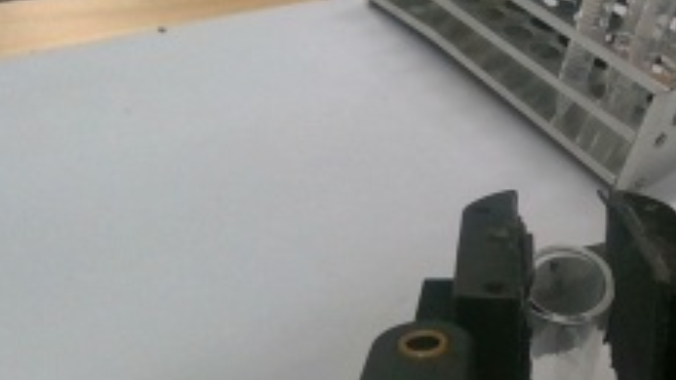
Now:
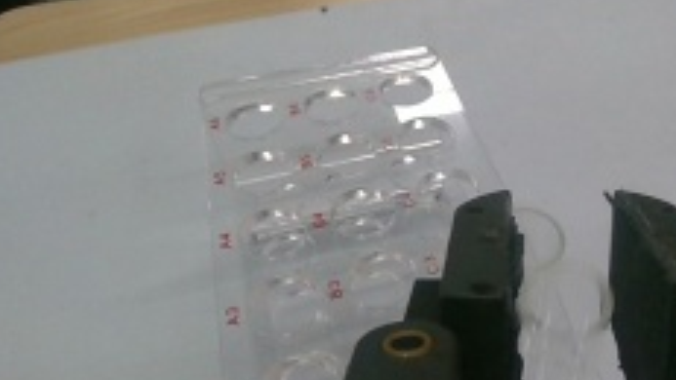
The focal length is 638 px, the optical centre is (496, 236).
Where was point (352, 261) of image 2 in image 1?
out of view
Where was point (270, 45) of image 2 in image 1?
out of view
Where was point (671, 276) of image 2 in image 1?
on the gripper
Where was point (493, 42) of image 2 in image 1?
out of view
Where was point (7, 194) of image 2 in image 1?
out of view
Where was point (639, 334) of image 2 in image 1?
on the gripper
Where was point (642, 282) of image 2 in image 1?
on the gripper
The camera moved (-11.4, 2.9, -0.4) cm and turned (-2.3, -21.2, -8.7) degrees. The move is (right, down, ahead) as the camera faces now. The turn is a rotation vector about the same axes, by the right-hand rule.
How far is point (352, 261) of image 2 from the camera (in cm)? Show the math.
Same point in image 1: out of view, so can't triangulate
Depth ≈ 16.2 cm
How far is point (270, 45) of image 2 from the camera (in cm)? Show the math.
Same point in image 1: out of view, so can't triangulate
Depth ≈ 34.4 cm
